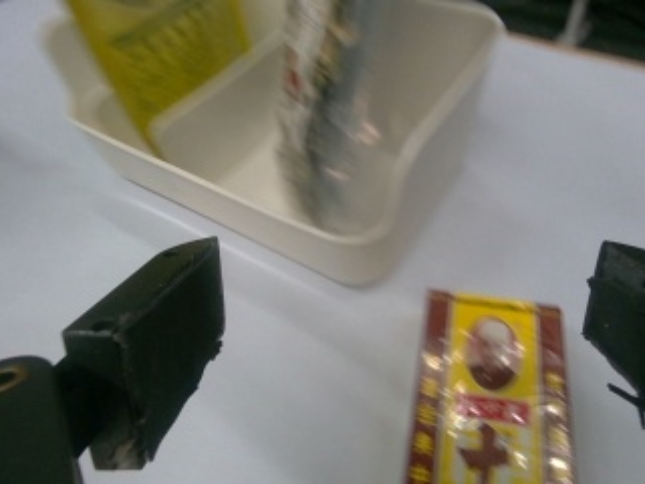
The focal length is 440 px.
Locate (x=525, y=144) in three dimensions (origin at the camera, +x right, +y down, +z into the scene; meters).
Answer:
(0.137, -0.066, 0.284)

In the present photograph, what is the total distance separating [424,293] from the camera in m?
0.226

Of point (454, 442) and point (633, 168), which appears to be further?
point (633, 168)

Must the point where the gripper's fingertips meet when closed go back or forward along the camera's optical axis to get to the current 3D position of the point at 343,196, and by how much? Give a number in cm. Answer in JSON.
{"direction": "forward", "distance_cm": 6.9}

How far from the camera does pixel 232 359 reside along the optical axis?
0.713 feet

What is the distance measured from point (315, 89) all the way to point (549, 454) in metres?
0.162

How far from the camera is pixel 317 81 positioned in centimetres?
17.0

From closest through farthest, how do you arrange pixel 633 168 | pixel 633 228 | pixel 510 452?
1. pixel 510 452
2. pixel 633 228
3. pixel 633 168

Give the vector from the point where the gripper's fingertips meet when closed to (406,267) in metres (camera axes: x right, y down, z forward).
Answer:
(0.027, 0.007, 0.126)

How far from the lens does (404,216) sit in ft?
0.689

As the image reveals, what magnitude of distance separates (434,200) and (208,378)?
0.518 feet

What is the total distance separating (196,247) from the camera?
85 millimetres

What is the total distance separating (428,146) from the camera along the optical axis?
0.188 m

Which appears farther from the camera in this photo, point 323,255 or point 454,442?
point 323,255

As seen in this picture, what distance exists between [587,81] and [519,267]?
0.624 feet

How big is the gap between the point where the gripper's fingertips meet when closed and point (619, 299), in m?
0.051

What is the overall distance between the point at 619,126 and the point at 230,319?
28.3cm

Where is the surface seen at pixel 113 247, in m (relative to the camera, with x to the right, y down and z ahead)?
(-0.125, 0.003, 0.275)

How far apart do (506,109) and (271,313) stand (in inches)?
8.79

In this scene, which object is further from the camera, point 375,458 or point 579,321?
point 579,321

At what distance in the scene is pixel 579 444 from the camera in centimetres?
17.0

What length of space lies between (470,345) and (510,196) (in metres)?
0.118

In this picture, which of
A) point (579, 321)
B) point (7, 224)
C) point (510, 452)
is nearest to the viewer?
point (510, 452)

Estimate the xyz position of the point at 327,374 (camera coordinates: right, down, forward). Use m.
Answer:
(0.003, 0.062, 0.206)

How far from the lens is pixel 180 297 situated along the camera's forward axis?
75mm

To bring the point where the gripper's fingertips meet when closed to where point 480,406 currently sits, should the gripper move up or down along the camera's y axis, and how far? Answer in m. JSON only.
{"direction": "down", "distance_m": 0.057}

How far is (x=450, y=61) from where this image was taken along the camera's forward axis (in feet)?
0.785
